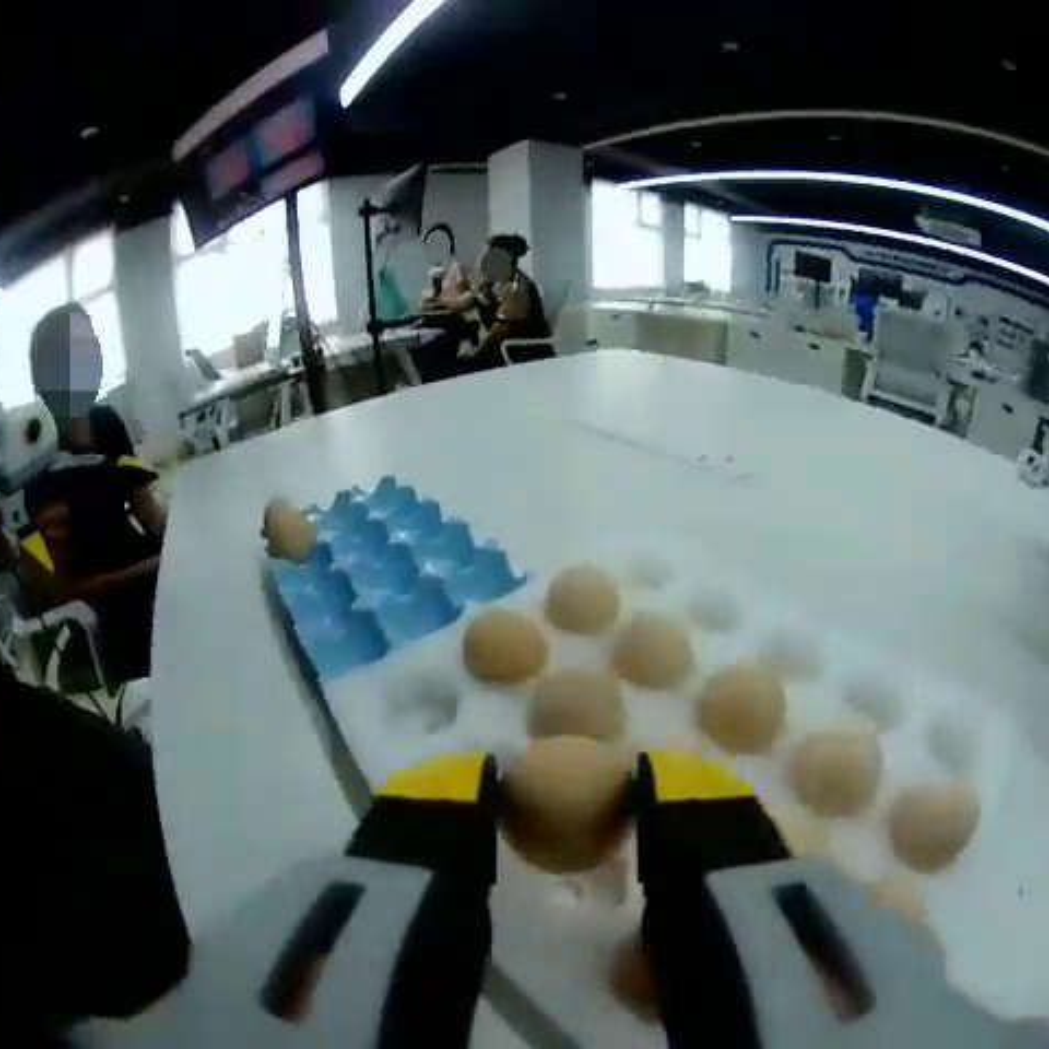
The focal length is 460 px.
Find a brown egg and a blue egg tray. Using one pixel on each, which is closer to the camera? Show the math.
Brown egg: pixel (505, 645), depth ≈ 20.9 cm
Blue egg tray: pixel (394, 569), depth ≈ 30.1 cm
Depths: 20.9 < 30.1
Closer: brown egg
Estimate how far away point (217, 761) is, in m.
0.188
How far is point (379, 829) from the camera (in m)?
0.065
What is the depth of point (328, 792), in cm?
18.4
